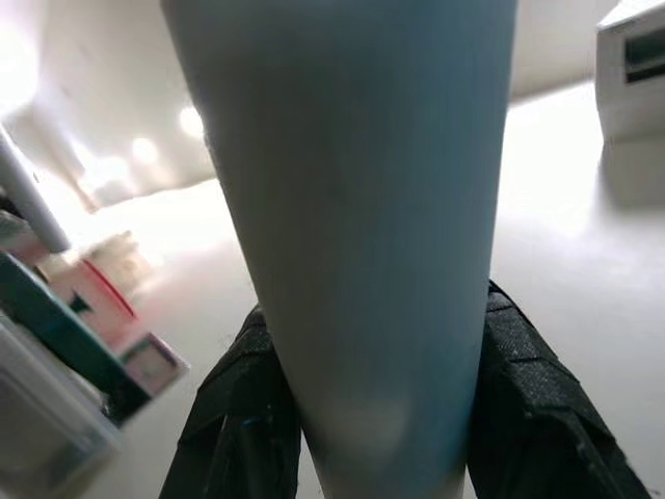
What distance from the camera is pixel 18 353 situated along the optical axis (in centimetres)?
53.3

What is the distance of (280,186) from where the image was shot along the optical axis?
0.059 metres

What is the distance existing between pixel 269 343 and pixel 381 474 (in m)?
0.028

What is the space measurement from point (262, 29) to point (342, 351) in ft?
0.137

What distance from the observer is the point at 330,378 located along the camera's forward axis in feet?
0.191

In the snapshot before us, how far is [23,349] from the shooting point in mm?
535

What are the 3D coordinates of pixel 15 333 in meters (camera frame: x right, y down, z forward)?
(-0.412, 0.113, 0.531)

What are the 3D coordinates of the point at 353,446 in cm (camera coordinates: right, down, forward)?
(0.3, 3.1, 6.5)

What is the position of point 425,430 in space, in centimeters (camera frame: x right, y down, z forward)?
(1.3, 2.8, 6.2)

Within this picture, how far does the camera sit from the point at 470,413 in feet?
0.219

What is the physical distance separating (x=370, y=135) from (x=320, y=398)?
3.8 cm

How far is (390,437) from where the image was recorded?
62mm

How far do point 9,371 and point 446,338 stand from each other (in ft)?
2.160

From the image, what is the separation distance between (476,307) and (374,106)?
30 mm

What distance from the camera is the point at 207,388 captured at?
0.214 feet

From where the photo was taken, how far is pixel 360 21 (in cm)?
4.8

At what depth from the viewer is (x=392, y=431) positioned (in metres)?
0.061
